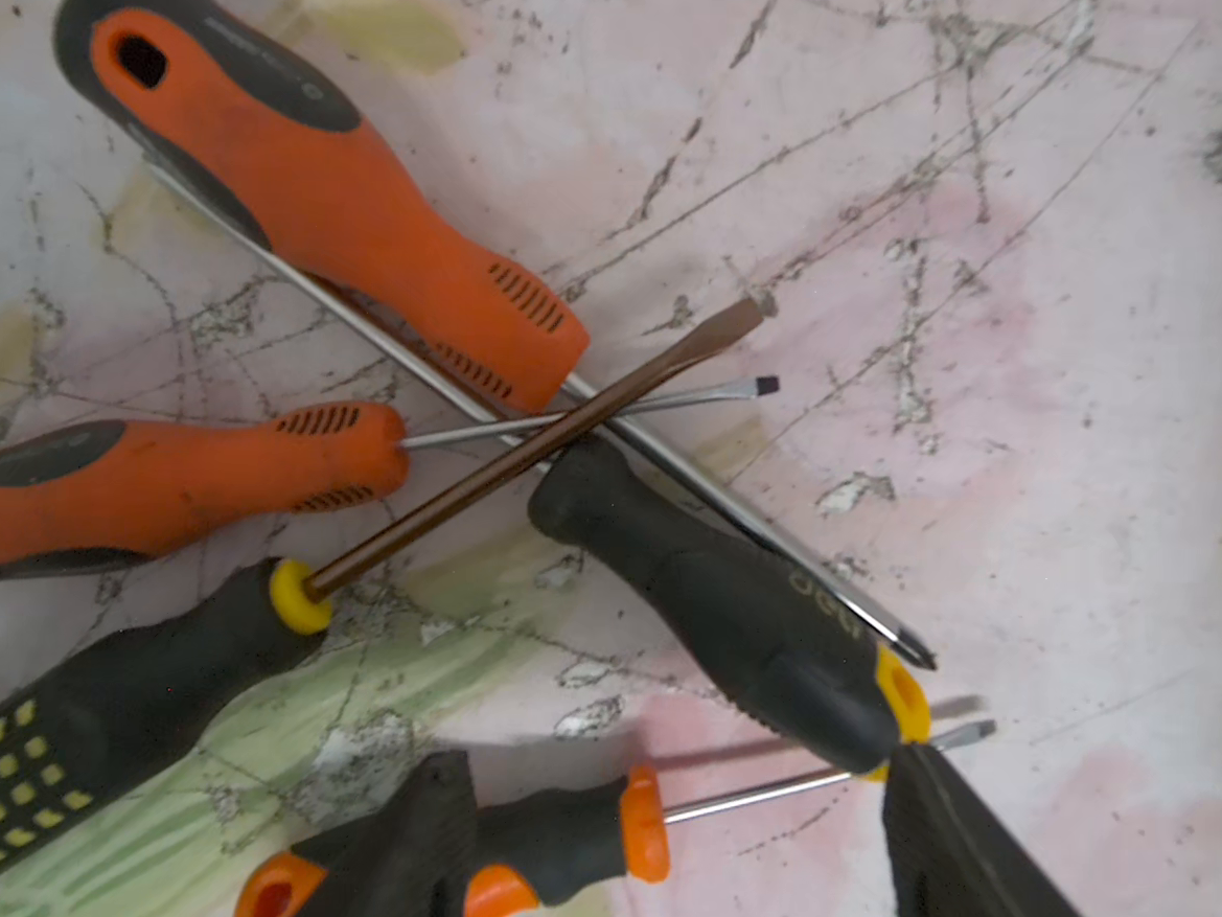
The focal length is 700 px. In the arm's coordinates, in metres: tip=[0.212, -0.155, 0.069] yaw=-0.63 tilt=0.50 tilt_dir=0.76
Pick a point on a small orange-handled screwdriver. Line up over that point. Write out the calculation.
Small orange-handled screwdriver: pixel (97, 496)
Spot straight below the gripper: (655, 644)
Gap right in the picture ~ -0.097 m
Gap up in the picture ~ 0.035 m
Picture right, in the arm's axes = (cos(yaw), sin(yaw)) = (cos(-0.63), sin(-0.63)) = (0.808, -0.589)
Picture up, in the arm's axes = (-sin(yaw), cos(yaw)) = (0.589, 0.808)
Move = gap right * picture right + gap up * picture up = -0.097 * (0.808, -0.589) + 0.035 * (0.589, 0.808) = (-0.058, 0.085) m
Target = tip + move = (0.212, -0.155) + (-0.058, 0.085) = (0.154, -0.070) m
Distance to move = sqrt((-0.058)**2 + 0.085**2) = 0.103 m
Lined up already (within 0.02 m)? 0.103 >= 0.02, so no
